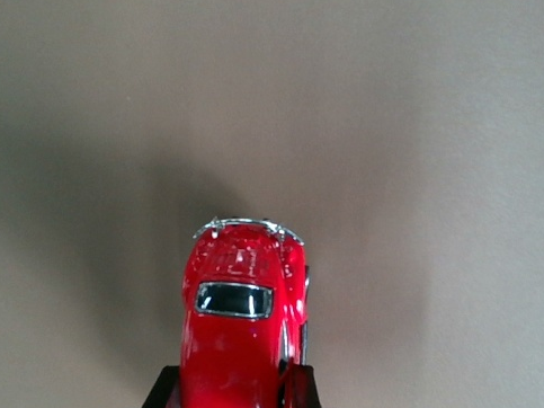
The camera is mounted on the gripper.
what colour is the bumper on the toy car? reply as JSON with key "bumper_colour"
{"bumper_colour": "silver"}
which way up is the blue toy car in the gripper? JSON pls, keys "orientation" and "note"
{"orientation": "upright, roof facing the camera", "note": "the car is red, not blue"}
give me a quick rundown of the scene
A shiny toy car sits at the bottom of the frame, between the dark gripper fingertips. The rest is a plain, empty greyish-beige surface with soft shadows, mostly on the left.
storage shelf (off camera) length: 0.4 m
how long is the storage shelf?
The storage shelf is 0.4 m long.
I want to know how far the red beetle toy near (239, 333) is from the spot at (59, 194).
111 mm
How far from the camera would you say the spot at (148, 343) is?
193 mm
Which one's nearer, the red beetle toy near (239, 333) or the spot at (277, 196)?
The red beetle toy near (239, 333)
